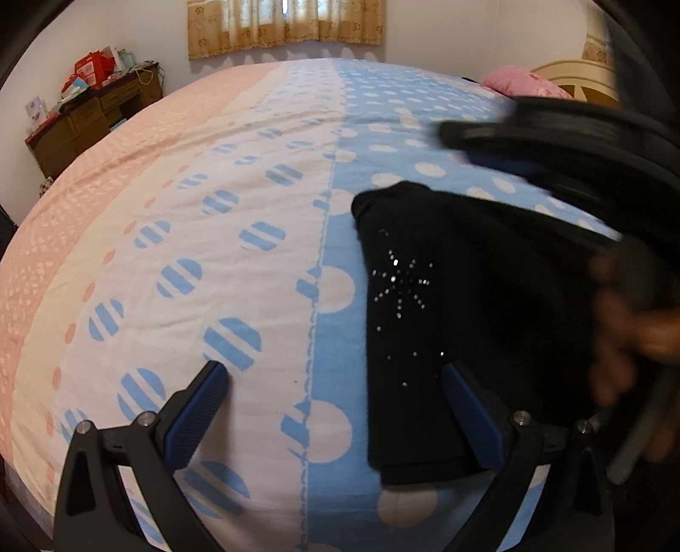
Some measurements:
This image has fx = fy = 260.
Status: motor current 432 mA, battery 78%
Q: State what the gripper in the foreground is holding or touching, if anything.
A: Its right finger appears to be against the black fabric, but nothing is clearly gripped between the two fingers.
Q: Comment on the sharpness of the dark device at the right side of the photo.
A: Blurry, likely from motion
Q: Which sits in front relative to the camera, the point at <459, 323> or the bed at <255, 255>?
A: point at <459, 323>
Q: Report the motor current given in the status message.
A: 432 mA
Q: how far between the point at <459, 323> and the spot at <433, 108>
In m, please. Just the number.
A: 0.455
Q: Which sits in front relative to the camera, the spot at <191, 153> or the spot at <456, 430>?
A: spot at <456, 430>
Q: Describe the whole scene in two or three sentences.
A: A wide-angle view shows a bed covered with a patterned sheet in blue, white and pink, with a dark piece of fabric lying on it. A gripper is in the foreground, and another dark device with a hand near it is on the right. In the background are a wooden piece of furniture with items on top, a curtained window and a pink pillow.
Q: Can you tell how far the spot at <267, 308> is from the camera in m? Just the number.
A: 0.132
